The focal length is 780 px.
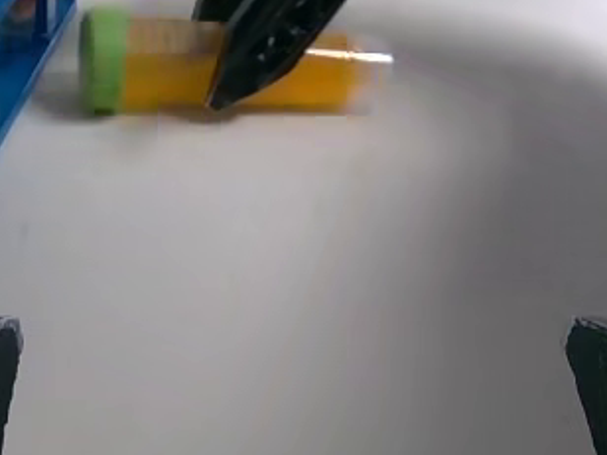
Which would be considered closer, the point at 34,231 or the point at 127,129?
the point at 34,231

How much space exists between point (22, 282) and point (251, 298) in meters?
0.063

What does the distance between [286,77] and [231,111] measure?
0.024 meters

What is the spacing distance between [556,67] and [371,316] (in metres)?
0.227

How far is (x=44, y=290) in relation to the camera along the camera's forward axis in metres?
0.204

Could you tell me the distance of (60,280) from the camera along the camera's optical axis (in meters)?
0.209

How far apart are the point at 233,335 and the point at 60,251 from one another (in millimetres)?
57

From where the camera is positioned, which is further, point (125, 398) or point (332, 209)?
point (332, 209)

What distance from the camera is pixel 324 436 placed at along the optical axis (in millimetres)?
186

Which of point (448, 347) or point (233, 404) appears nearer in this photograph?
point (233, 404)

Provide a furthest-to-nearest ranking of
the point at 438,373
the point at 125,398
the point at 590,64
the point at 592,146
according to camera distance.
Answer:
the point at 590,64 → the point at 592,146 → the point at 438,373 → the point at 125,398

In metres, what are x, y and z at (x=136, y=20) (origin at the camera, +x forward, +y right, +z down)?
(0.281, -0.061, -0.075)

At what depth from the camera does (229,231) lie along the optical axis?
242mm

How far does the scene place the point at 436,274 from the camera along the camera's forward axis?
0.812ft

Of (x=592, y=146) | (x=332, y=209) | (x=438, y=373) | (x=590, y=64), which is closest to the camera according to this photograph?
(x=438, y=373)

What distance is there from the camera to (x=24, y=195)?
234 mm

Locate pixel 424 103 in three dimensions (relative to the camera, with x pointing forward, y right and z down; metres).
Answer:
(0.336, 0.049, -0.051)

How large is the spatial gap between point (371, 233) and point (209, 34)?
0.096 metres

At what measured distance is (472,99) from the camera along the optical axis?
0.350 meters

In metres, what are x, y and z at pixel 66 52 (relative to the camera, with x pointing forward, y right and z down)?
(0.307, -0.095, -0.070)

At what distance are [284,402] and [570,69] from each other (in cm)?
27.5

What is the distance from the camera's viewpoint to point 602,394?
3.78 inches

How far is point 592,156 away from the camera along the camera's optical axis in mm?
334
